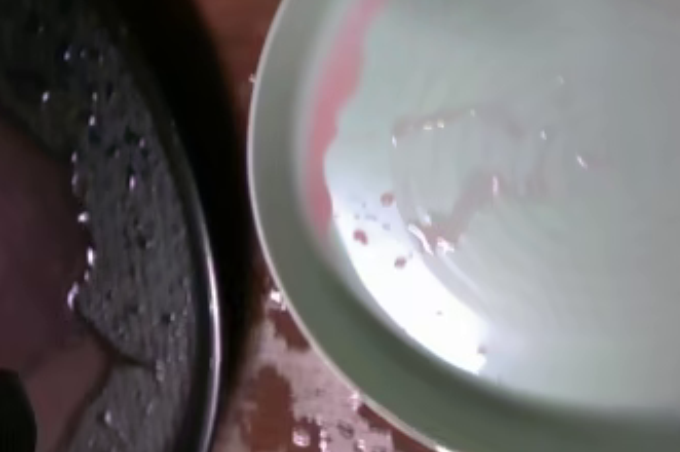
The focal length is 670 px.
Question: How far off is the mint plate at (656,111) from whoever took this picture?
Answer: 0.181 m.

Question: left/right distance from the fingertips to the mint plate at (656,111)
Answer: 0.085 m right.

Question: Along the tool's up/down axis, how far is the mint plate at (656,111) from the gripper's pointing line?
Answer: 0.010 m up.

